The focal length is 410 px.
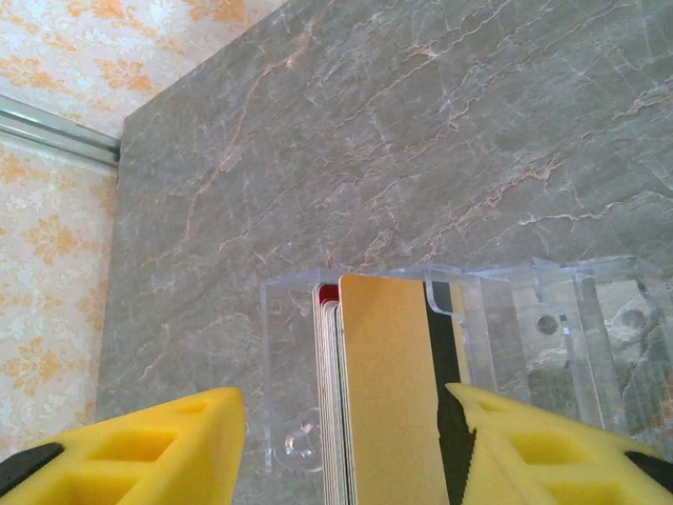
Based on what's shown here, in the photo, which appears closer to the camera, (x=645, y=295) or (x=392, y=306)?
(x=392, y=306)

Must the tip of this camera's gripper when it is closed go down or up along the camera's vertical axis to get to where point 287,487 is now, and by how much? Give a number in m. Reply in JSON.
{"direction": "down", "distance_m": 0.101}

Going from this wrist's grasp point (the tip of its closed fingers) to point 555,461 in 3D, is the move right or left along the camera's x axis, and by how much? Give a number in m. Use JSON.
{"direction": "right", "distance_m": 0.037}

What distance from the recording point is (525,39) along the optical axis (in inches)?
7.56

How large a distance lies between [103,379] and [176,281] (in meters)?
0.147

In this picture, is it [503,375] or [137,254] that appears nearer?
[503,375]

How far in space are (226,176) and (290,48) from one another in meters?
0.106

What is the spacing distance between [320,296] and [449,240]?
104 millimetres

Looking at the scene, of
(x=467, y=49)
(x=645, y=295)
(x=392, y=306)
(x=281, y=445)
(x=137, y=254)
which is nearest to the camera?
(x=392, y=306)

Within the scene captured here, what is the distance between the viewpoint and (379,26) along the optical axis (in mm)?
251

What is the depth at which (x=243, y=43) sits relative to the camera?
343 mm

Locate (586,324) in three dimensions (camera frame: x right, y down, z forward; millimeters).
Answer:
(99, 27, 159)

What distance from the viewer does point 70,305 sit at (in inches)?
18.81

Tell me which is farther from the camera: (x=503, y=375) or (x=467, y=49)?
(x=467, y=49)

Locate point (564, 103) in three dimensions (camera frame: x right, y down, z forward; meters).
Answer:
(0.100, -0.065, 0.177)

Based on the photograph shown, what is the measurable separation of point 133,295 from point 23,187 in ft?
0.667

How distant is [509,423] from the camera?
2.78 inches

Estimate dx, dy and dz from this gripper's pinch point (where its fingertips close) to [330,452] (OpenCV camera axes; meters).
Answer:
(-0.001, 0.017, 0.013)

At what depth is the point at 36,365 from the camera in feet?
1.454

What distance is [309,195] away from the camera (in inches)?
10.42

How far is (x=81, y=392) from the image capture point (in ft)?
1.546

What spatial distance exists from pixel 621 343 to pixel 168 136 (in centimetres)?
39.1

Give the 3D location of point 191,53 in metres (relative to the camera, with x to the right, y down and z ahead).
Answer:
(-0.126, -0.181, 0.371)

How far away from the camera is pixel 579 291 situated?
162mm

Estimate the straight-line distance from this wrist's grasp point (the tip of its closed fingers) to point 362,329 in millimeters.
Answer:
23

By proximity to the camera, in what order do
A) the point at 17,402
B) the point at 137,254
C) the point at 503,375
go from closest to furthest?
the point at 503,375 → the point at 137,254 → the point at 17,402

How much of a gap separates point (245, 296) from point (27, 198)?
342 mm
